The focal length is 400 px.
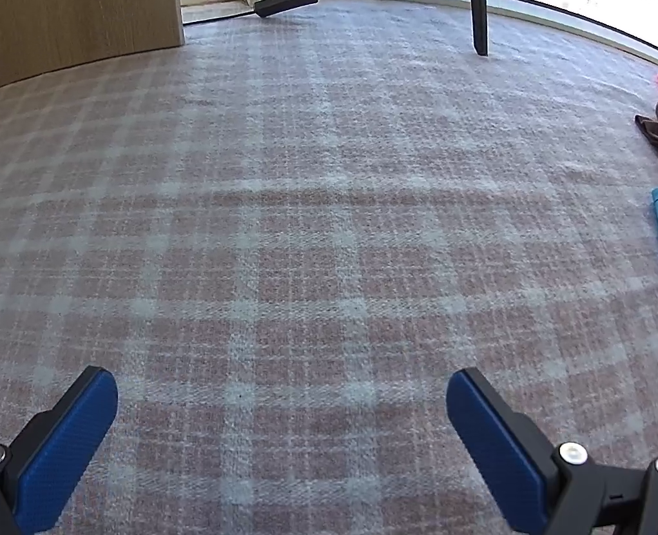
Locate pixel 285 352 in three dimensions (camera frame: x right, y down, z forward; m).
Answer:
(-0.018, 0.036, 0.162)

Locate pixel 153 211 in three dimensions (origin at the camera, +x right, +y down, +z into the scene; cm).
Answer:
(-10.0, -3.2, 20.9)

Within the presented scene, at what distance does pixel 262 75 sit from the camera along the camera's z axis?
0.297m

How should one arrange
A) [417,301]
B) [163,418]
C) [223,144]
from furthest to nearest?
1. [223,144]
2. [417,301]
3. [163,418]

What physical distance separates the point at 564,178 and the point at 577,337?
4.90 inches

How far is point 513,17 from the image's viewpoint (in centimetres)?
42.8

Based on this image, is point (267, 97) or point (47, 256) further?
point (267, 97)

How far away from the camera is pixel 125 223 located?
0.666 feet

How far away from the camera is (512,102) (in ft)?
0.964

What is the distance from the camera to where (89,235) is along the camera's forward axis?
19.7cm

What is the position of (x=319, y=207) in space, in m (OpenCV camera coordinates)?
(-0.005, -0.033, 0.213)

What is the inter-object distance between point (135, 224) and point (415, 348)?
0.161 m

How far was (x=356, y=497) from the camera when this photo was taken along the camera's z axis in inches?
5.11

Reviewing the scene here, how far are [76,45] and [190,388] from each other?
36.8 centimetres

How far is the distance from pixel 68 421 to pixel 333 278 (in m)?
0.133

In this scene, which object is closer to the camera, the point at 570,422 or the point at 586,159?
the point at 570,422

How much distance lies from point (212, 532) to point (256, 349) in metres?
0.079

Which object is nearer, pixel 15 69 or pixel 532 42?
pixel 15 69

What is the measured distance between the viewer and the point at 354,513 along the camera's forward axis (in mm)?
126

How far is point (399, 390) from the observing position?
155mm

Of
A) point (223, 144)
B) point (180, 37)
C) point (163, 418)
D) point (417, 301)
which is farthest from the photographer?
point (180, 37)

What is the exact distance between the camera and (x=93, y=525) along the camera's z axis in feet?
0.371

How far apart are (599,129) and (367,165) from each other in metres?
0.244
